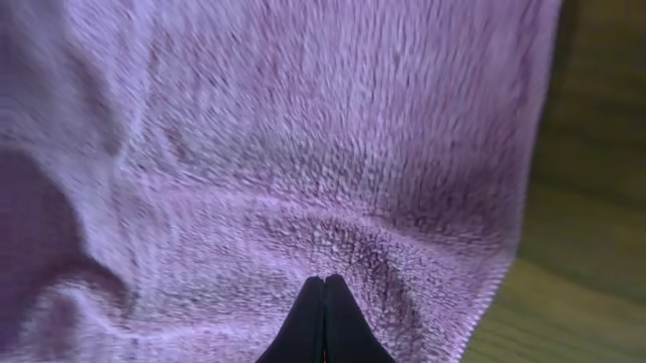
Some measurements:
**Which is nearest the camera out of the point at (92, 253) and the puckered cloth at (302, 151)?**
The puckered cloth at (302, 151), by the look of it.

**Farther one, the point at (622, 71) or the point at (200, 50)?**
The point at (200, 50) is the farther one.

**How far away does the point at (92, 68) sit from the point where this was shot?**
I'd estimate 160 mm.

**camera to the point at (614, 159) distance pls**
The depth is 104 mm.

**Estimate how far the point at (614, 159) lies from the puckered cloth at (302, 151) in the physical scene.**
About 106 mm apart.

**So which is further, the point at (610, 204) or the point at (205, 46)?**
The point at (205, 46) is more distant.

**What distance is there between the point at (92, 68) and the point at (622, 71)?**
Approximately 214 mm.

